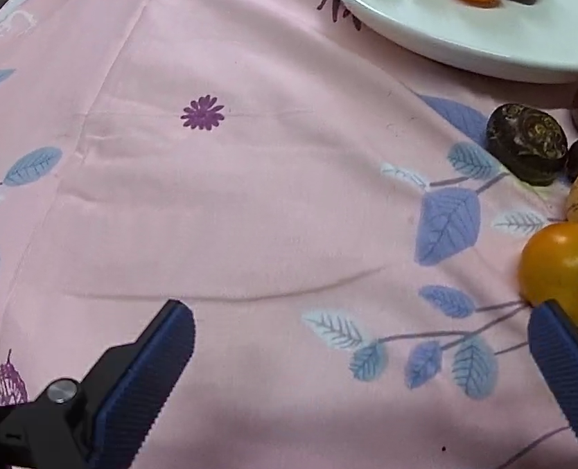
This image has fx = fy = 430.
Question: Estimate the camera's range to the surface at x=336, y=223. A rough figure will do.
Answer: ~179 mm

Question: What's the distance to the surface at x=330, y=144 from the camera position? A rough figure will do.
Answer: ~203 mm

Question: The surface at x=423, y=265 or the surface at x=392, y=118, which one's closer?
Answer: the surface at x=423, y=265

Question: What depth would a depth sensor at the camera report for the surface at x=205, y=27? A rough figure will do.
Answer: ~276 mm

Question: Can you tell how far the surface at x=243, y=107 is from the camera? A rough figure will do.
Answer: ~226 mm

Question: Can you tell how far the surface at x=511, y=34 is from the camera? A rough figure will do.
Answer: ~236 mm

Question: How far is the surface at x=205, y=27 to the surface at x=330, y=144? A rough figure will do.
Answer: ~150 mm

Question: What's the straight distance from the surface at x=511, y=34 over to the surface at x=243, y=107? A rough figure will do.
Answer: ~186 mm

